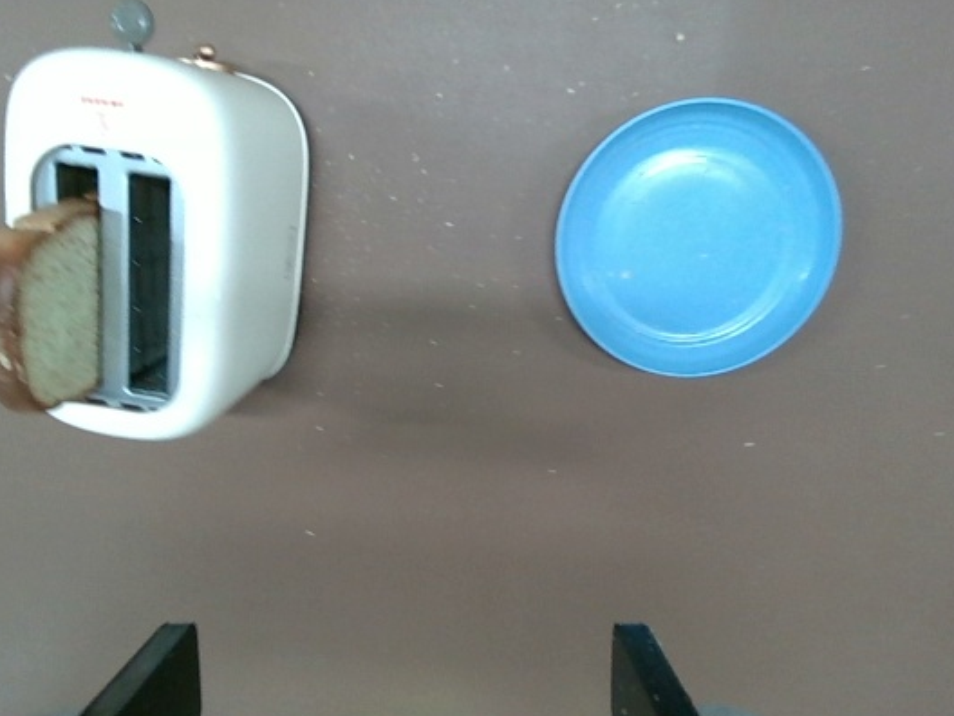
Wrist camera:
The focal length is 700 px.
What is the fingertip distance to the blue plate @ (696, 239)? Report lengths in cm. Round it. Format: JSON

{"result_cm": 43}

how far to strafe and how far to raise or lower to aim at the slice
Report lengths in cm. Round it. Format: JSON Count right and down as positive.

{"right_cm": -19, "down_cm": -10}

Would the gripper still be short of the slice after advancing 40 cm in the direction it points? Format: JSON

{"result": false}

